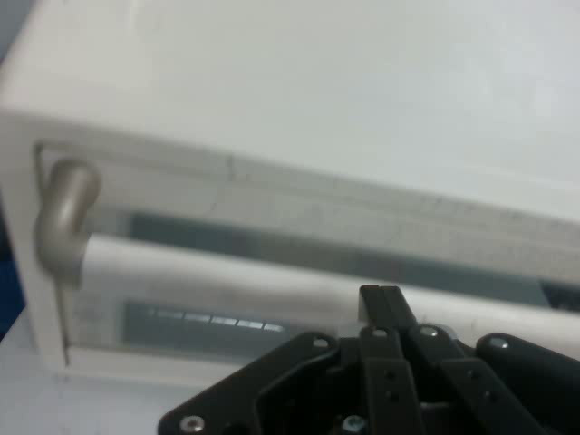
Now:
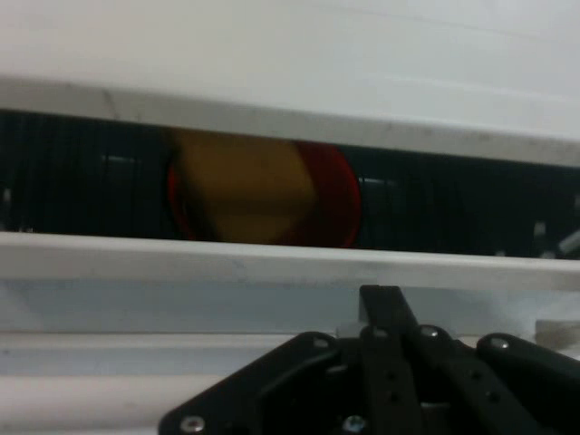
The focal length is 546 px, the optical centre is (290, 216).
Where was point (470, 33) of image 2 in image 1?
[508, 133]
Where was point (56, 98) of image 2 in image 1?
[193, 160]
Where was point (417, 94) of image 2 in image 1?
[463, 177]
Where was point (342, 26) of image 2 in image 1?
[405, 120]
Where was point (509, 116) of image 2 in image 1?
[538, 200]
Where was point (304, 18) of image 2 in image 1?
[376, 112]
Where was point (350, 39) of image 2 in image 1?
[412, 131]
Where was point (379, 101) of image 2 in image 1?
[433, 180]
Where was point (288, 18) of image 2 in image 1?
[364, 112]
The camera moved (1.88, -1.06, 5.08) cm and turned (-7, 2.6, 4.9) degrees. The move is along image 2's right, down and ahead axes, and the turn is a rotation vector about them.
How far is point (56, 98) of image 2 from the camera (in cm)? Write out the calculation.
Match in image 1: (193, 160)
Lens distortion: small
With the camera's turn undone = (193, 160) rotated by (7, -2.6, -4.9) degrees = (158, 101)
Disparity in x = 158 - 56 = 102 px
Pixels from centre = 158 - 290 = -132 px
Depth = (focal length · move right - pixels from centre · move ahead) / disparity = (546 · 1.88 - (-132) · 5.08) / 102 = (1026.48 - (-670.56)) / 102 = 1697.04 / 102 = 16.6 cm
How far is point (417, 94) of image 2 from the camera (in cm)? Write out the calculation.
Match in image 1: (463, 177)
Lens distortion: small
With the camera's turn undone = (463, 177) rotated by (7, -2.6, -4.9) degrees = (432, 96)
Disparity in x = 432 - 417 = 15 px
Pixels from centre = 432 - 290 = 142 px
Depth = (focal length · move right - pixels from centre · move ahead) / disparity = (546 · 1.88 - 142 · 5.08) / 15 = (1026.48 - 721.36) / 15 = 305.12 / 15 = 20.3 cm
